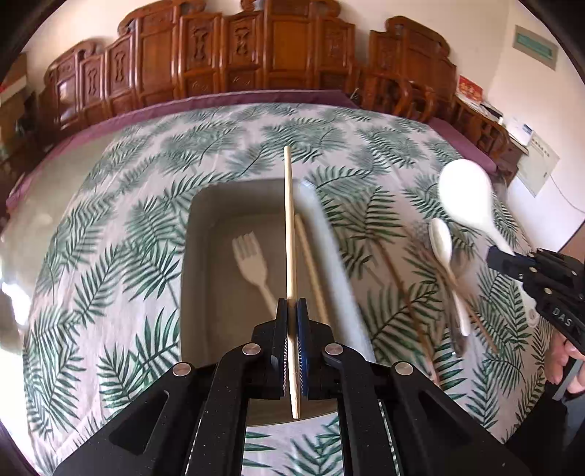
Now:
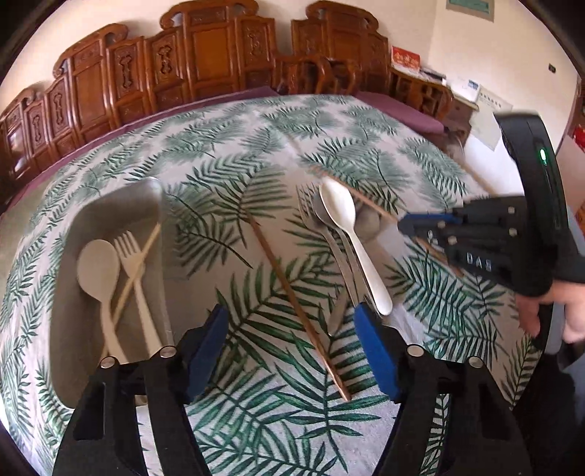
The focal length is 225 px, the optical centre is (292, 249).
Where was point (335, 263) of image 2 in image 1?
[438, 293]
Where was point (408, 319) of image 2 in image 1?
[476, 341]
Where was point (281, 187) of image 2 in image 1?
[395, 214]
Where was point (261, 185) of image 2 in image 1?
[380, 209]
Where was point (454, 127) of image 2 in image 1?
[503, 167]
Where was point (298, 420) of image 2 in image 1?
hidden
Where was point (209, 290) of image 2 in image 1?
hidden
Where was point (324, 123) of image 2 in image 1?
[414, 154]
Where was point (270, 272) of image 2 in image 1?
[397, 293]
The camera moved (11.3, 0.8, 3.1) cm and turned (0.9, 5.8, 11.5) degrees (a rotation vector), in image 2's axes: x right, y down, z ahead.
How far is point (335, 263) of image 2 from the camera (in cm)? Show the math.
Same point in image 1: (438, 293)
Lens distortion: too large to triangulate
Depth by eye ≈ 20.0 cm
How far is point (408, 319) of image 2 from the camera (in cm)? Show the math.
Same point in image 1: (476, 341)
Lens distortion: too large to triangulate
Depth by eye ≈ 16.7 cm
